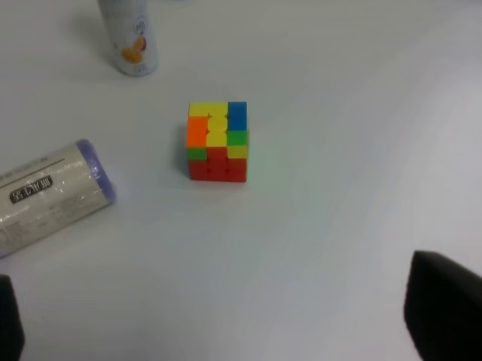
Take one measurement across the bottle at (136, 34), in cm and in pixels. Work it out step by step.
True size ≈ 4.7 cm
Opposite edges: (109, 40), (152, 31)
Size in pixels = √((152 − 109)² + (40 − 31)²) = 44 px
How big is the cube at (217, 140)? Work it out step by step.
True size ≈ 7.5 cm
Opposite edges: (215, 180), (219, 102)
Size in pixels = √((219 − 215)² + (180 − 102)²) = 78 px
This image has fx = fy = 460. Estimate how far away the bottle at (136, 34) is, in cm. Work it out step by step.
Distance from the camera = focal length × true size / size in pixels = 460 × 4.7 / 44 = 49.1 cm
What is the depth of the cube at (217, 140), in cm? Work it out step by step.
Distance from the camera = focal length × true size / size in pixels = 460 × 7.5 / 78 = 44.2 cm
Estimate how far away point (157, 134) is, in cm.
49.2
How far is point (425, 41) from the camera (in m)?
0.559
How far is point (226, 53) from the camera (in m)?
0.559
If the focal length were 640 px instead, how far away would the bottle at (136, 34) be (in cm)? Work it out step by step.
Distance from the camera = focal length × true size / size in pixels = 640 × 4.7 / 44 = 68.4 cm
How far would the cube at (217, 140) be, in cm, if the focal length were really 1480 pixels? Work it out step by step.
Distance from the camera = focal length × true size / size in pixels = 1480 × 7.5 / 78 = 142.3 cm
